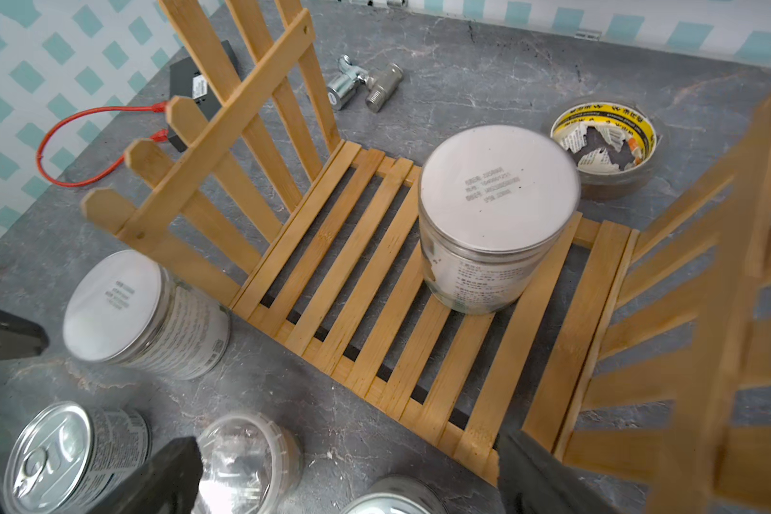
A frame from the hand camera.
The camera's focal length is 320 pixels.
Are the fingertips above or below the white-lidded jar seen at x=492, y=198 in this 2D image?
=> below
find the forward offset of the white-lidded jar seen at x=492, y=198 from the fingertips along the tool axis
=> 12.2 cm
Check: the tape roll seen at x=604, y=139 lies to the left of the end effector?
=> no
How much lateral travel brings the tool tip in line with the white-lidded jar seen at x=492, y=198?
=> right: 8.1 cm
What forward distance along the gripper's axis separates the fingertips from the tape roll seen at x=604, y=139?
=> 26.6 cm
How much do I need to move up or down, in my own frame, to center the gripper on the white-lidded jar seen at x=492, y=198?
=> up: 4.4 cm
